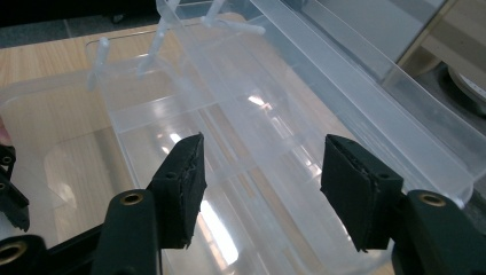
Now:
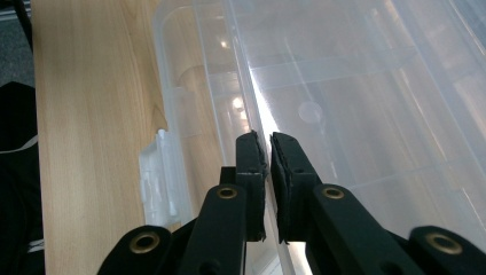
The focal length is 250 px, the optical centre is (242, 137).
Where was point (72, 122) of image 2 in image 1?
out of view
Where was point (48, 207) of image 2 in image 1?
out of view
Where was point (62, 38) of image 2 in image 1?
out of view
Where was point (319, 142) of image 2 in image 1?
hidden
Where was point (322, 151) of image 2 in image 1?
hidden
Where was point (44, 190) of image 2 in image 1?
out of view
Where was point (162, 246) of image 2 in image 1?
on the gripper
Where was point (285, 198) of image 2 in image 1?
on the gripper
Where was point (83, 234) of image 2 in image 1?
out of view
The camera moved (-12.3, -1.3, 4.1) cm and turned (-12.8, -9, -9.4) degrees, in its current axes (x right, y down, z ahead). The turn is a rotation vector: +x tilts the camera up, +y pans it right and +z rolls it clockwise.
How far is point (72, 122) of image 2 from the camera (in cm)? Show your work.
In image 1: out of view, so can't triangulate
Depth by eye ≈ 27.7 cm
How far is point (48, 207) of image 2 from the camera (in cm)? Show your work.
In image 1: out of view, so can't triangulate
Depth by eye ≈ 24.2 cm
